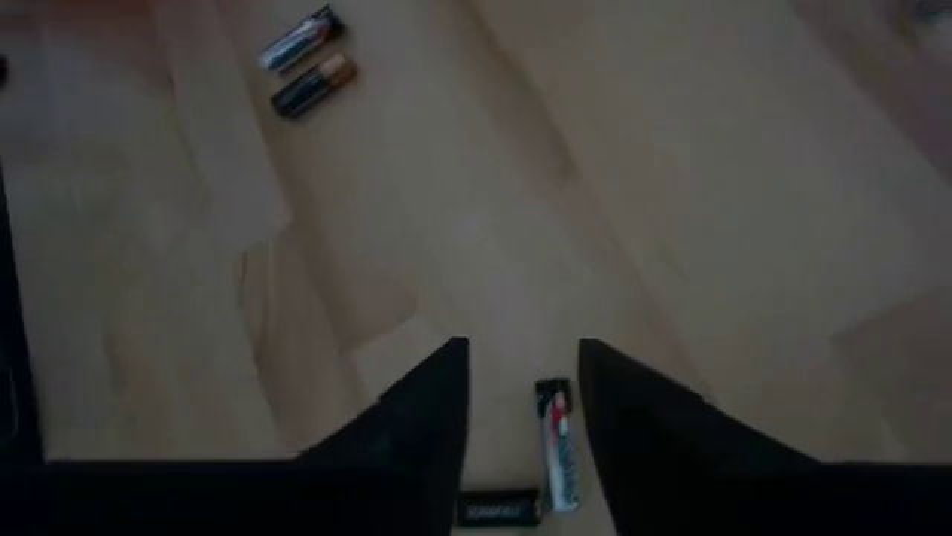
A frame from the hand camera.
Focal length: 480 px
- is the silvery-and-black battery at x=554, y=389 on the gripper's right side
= Yes
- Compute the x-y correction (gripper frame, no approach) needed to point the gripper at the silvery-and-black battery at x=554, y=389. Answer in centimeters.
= 1.9 to the right, 5.9 down
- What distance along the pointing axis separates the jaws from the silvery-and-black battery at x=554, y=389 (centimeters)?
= 7.1
